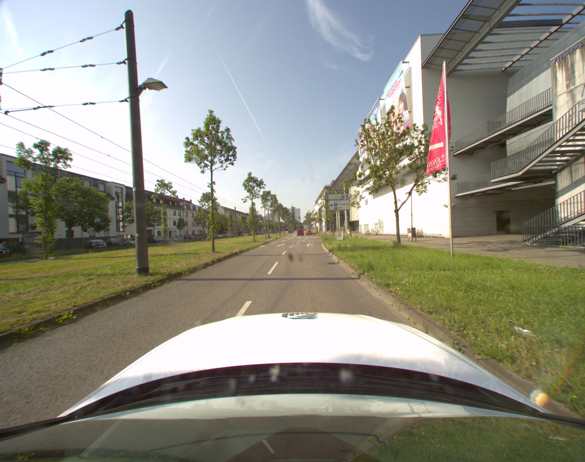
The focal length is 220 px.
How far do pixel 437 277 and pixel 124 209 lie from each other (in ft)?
158

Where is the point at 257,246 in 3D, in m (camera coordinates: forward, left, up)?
(20.96, 3.75, -1.58)

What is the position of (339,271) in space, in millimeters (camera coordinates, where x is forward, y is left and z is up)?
(7978, -1550, -1508)

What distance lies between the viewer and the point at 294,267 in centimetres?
907

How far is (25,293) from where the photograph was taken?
17.3 feet

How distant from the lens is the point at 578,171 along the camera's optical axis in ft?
38.3

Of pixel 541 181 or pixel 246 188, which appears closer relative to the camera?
pixel 541 181

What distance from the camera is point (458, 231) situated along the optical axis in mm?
21503

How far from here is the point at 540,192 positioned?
21.4 meters

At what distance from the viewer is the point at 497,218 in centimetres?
2158

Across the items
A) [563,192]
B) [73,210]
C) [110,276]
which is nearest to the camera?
[110,276]

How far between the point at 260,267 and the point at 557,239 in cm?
1694

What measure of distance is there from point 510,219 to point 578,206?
1147 cm

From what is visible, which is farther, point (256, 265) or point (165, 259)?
point (165, 259)

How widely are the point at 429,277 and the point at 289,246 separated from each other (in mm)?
15304

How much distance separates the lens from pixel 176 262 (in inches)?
384

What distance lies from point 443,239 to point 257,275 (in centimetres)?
1850

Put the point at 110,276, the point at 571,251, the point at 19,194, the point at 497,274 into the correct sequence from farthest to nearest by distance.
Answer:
the point at 19,194, the point at 571,251, the point at 110,276, the point at 497,274

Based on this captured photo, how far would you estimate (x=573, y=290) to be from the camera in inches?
161

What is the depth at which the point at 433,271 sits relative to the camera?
5.89 m

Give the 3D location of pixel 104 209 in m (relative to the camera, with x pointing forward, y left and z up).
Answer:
(29.37, 25.82, 2.61)

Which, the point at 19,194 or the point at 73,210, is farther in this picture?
the point at 73,210

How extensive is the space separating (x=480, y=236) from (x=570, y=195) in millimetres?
8996
